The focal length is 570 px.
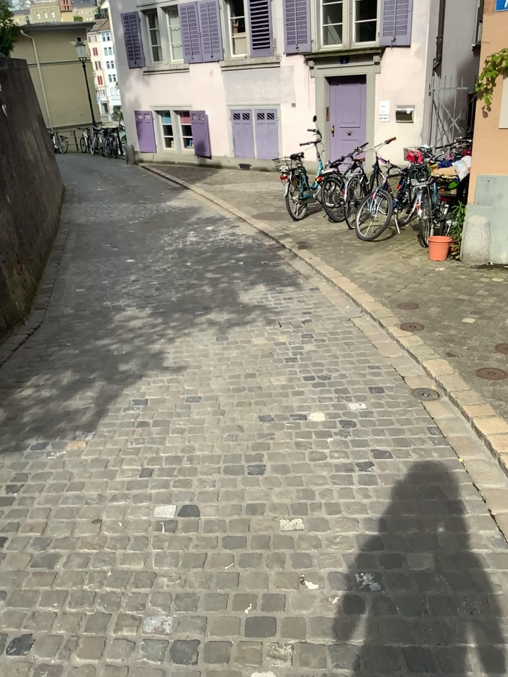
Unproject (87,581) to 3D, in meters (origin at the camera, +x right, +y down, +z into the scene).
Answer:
(-0.60, 0.91, 2.06)

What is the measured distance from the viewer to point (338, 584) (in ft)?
6.66

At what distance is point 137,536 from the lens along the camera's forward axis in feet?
7.54

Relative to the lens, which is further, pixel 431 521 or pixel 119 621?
pixel 431 521

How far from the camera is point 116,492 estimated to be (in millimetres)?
2596

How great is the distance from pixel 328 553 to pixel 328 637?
0.40 metres

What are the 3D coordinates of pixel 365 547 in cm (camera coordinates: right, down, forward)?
(44, 84, 221)

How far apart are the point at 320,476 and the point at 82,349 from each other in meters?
2.38

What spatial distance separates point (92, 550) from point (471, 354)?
272 centimetres

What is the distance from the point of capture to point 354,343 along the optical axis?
13.8 ft

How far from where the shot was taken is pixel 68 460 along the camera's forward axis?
2.87 metres

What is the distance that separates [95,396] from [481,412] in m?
2.30

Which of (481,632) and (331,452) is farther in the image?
(331,452)

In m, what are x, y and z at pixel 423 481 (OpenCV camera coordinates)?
(0.79, 0.69, 2.62)

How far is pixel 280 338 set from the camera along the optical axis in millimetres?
4375

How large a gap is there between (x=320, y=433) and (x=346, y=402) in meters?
0.41

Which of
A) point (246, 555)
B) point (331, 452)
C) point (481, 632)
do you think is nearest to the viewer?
point (481, 632)

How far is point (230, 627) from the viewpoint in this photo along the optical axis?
186cm

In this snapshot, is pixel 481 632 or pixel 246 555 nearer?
pixel 481 632

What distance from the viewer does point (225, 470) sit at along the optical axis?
274 centimetres

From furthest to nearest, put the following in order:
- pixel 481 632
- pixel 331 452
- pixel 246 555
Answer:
pixel 331 452, pixel 246 555, pixel 481 632

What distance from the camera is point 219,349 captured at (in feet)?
13.9

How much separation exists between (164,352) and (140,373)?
378 mm
